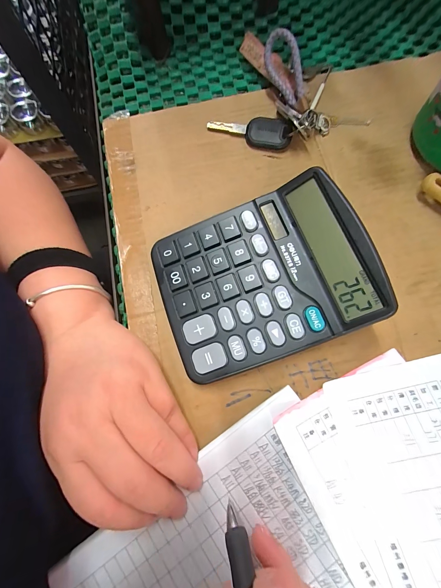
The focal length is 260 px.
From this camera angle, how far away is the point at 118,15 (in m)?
0.271

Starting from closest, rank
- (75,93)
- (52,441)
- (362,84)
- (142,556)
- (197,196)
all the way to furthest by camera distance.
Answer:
(52,441) < (142,556) < (197,196) < (362,84) < (75,93)

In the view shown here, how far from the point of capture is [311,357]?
0.196m

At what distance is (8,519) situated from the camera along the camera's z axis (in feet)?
0.402

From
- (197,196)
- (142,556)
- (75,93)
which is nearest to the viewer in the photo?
(142,556)

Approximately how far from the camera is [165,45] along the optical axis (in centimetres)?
29.7

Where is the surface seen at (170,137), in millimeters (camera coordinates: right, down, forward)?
(-47, -149, 250)

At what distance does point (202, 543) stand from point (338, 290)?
0.180 meters

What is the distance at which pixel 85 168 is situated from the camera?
2.769 feet

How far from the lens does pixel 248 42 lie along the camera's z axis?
0.850 feet

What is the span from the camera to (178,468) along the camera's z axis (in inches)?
5.88

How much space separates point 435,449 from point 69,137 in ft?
3.050

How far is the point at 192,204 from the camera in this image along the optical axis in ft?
0.771

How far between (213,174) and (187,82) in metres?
0.127

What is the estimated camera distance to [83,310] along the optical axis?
0.624ft

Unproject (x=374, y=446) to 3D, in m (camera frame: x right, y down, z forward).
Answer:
(0.096, 0.096, 0.165)

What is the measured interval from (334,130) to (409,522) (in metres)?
0.302

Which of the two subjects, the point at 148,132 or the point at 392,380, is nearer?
the point at 392,380

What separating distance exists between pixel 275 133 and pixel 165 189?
0.112 metres

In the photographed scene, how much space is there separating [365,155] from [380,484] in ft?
0.855

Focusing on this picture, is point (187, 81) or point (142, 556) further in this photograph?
point (187, 81)

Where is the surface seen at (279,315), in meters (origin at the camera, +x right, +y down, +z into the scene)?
(0.041, 0.015, 0.183)

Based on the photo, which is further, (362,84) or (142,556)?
(362,84)
